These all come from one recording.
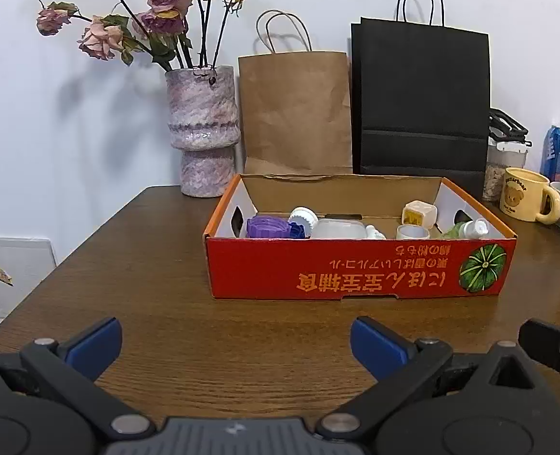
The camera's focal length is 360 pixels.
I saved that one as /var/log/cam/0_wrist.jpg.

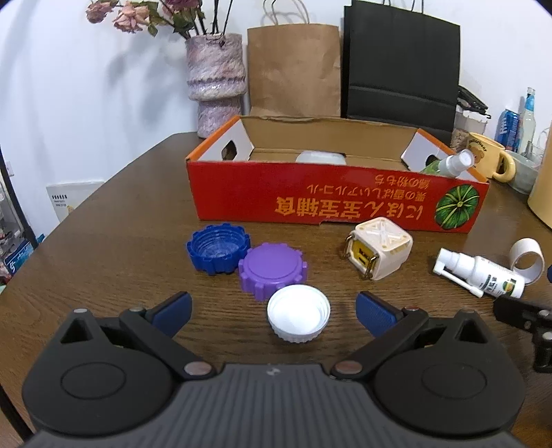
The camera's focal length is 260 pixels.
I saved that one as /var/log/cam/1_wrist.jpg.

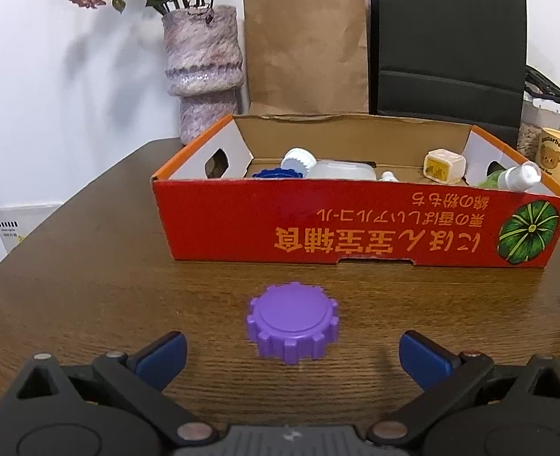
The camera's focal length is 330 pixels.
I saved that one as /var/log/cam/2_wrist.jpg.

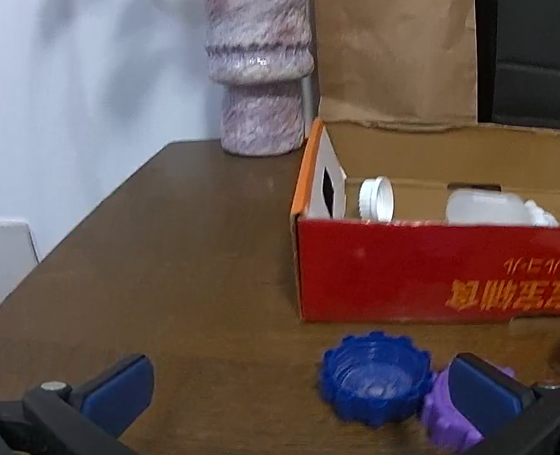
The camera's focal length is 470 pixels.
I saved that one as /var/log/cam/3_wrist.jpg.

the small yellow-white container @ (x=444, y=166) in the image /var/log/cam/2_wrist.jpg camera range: 36.7 cm
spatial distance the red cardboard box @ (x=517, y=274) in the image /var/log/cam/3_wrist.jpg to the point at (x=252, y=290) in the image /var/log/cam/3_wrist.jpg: 17.4 cm
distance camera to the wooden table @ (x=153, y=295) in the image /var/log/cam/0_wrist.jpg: 37.0 cm
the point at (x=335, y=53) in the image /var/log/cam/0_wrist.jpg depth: 60.7 cm
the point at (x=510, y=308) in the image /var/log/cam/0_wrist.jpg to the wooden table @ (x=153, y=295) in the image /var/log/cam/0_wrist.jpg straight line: 39.7 cm
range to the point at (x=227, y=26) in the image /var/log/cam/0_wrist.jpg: 63.8 cm
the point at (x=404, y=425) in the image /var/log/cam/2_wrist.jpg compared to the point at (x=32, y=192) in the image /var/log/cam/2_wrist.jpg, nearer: the point at (x=404, y=425) in the image /var/log/cam/2_wrist.jpg
